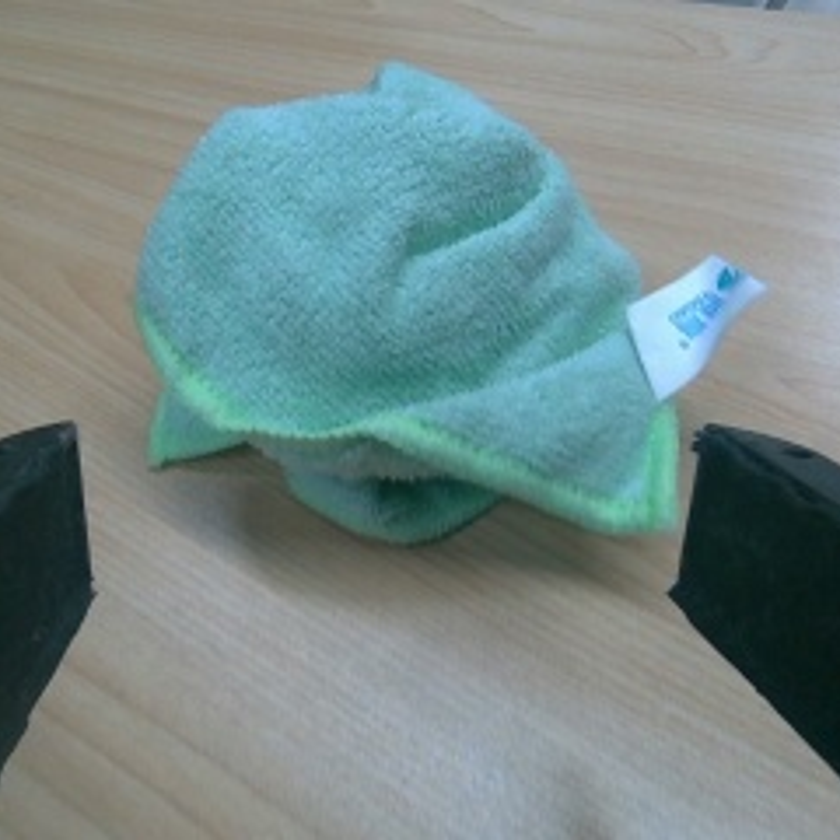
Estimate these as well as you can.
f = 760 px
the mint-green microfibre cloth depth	153 mm.
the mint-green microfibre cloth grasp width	109 mm.
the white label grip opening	16 mm.
